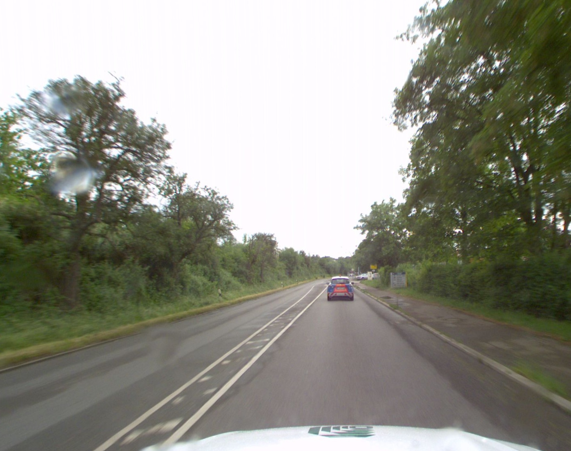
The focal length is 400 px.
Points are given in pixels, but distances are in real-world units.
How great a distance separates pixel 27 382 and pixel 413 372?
6238 millimetres

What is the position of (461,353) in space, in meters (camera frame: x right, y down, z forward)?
(3.42, 2.43, 7.07)

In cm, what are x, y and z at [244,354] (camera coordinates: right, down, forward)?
(-77, 250, 766)

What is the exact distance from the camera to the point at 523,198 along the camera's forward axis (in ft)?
39.7

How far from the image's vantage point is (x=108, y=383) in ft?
20.4

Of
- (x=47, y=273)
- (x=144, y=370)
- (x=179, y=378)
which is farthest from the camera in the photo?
(x=47, y=273)

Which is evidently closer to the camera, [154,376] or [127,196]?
[154,376]

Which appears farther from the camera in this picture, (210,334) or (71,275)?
(71,275)

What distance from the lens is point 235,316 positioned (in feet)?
53.8

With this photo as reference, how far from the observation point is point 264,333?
1045cm

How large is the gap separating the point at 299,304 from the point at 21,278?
38.9ft

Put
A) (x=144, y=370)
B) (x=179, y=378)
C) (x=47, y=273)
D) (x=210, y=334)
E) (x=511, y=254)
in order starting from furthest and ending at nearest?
(x=47, y=273) > (x=511, y=254) > (x=210, y=334) > (x=144, y=370) > (x=179, y=378)

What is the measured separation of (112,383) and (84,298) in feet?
43.0

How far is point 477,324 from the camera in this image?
10.2m

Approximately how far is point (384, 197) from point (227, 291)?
2124 cm

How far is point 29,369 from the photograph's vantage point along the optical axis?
8.06 m

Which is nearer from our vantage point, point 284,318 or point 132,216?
point 284,318

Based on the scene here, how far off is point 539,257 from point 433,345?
5637mm

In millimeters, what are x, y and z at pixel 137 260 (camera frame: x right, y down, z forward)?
(-8390, 2098, 24116)

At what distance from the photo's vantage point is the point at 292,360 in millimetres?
6995

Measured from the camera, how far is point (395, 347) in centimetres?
795

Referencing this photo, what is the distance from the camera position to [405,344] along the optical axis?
831cm

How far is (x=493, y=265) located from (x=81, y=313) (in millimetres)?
15730
